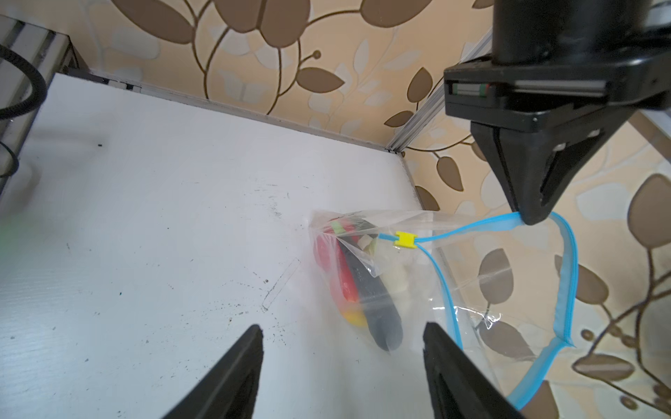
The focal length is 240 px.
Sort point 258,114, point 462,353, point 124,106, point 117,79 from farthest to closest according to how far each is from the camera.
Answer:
point 258,114 → point 117,79 → point 124,106 → point 462,353

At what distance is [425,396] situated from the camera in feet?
1.267

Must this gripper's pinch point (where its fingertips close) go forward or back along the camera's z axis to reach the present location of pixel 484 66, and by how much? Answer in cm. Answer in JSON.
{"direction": "forward", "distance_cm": 3.6}

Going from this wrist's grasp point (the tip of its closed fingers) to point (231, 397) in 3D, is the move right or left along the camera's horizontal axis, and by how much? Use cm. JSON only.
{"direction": "left", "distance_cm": 3.2}

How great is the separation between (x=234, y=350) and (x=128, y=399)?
266mm

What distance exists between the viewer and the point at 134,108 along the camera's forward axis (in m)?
0.368

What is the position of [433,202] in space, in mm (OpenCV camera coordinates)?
(251, -3, 662)

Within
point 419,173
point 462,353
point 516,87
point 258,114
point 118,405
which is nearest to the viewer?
point 462,353

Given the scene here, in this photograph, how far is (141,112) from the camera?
37.1 cm

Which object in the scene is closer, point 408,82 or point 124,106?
point 124,106

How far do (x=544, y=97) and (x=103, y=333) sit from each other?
401 mm

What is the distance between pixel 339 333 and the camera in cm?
36.4

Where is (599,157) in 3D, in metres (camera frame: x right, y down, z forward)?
(0.434, -0.074, 0.401)

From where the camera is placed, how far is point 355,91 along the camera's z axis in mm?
579

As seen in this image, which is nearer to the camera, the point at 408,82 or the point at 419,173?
the point at 408,82

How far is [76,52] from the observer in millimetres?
385

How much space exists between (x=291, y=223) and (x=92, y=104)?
0.325 meters

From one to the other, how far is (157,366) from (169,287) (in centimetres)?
7.6

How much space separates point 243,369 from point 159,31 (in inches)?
20.48

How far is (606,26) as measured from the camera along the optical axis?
9.4 cm

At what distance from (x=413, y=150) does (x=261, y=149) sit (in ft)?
1.541

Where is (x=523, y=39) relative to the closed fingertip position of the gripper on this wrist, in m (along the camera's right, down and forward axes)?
(0.081, -0.120, 0.012)

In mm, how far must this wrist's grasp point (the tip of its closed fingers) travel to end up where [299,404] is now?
277

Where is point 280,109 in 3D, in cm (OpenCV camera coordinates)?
(-15.3, -21.4, 56.9)

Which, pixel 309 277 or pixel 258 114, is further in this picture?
pixel 258 114

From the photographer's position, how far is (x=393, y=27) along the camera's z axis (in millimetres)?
474

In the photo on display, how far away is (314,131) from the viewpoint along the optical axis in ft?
2.096
